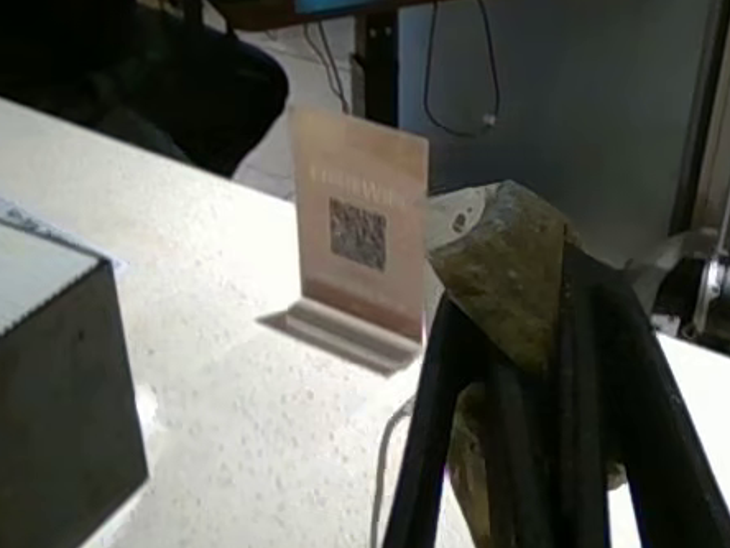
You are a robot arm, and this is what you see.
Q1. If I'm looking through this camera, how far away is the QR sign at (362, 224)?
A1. Its depth is about 0.67 metres.

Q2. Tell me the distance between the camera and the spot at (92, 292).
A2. Around 0.53 metres.

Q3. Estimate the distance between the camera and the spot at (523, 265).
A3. 0.12 metres, roughly.

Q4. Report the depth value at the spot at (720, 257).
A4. The camera is 1.51 metres from the spot at (720, 257).

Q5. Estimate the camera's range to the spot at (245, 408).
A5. 0.66 metres, roughly.

